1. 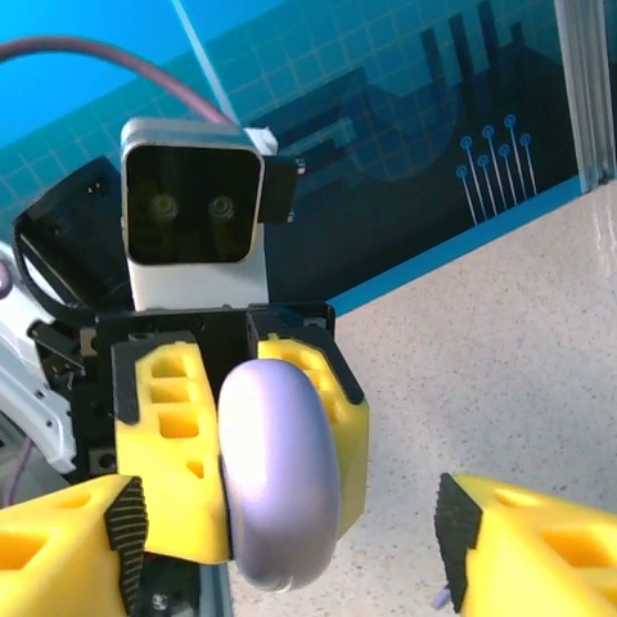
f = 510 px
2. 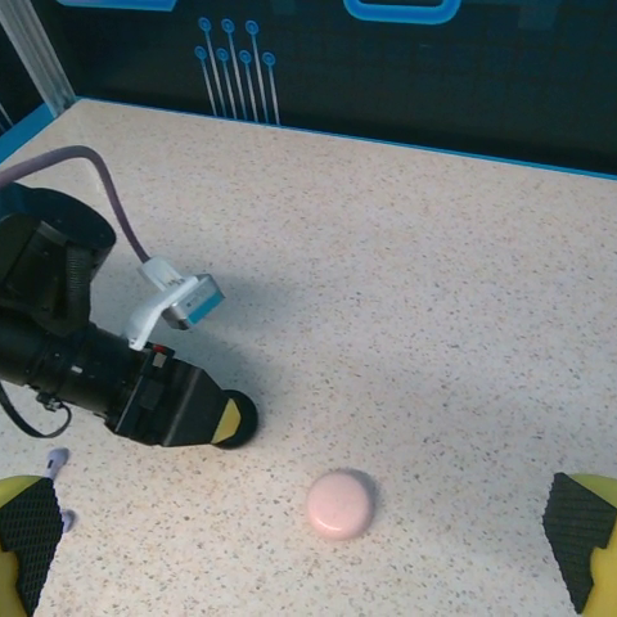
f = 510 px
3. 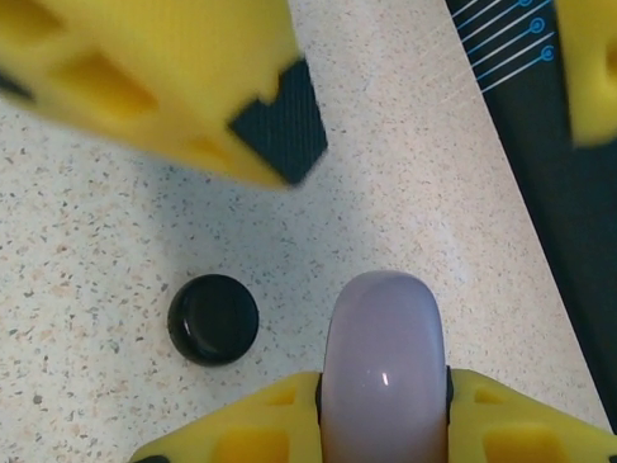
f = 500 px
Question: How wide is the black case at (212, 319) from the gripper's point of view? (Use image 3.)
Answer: around 4.8 cm

